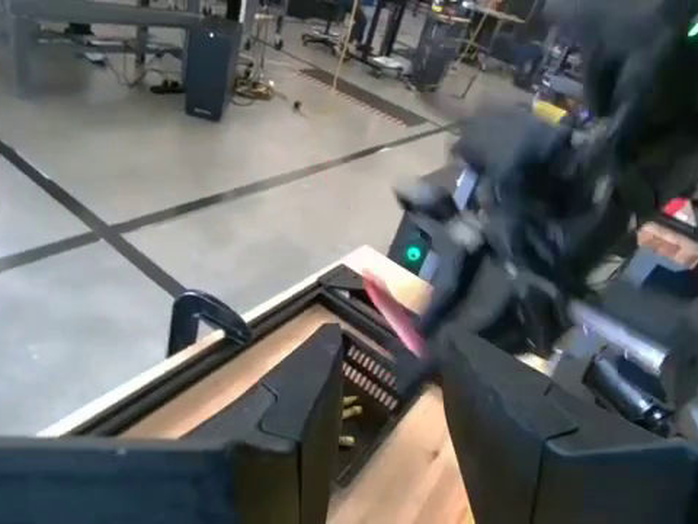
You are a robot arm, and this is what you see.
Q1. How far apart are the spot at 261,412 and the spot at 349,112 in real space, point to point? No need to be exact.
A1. 4.67 meters

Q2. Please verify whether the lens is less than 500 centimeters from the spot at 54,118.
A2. Yes

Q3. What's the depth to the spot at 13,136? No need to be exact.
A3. 2.47 meters

